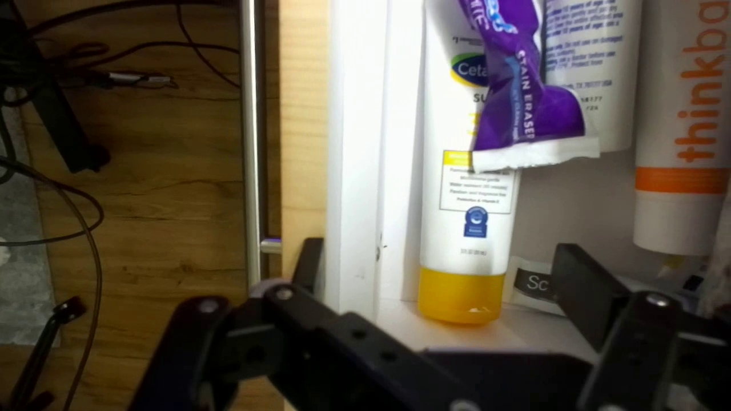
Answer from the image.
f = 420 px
Need depth of point x=405, y=244 from the camera. [inches] A rough figure will do. Answer: 9
depth of the yellow cap at x=460, y=296
[inches] A rough figure will do. Answer: 8
How far back from the lens is the purple packet at x=517, y=109 (inches)? A rough figure will do. Answer: 7
If you measured straight from the yellow cap at x=460, y=296 to the purple packet at x=517, y=109 with a ruler, what would you get (inches)? A rough figure will do. Answer: 4
For point x=312, y=18 and point x=171, y=205, which is farther from the camera? Answer: point x=171, y=205
Estimate the distance from the camera to point x=402, y=87. [inches] A rough figure will do. Answer: 8
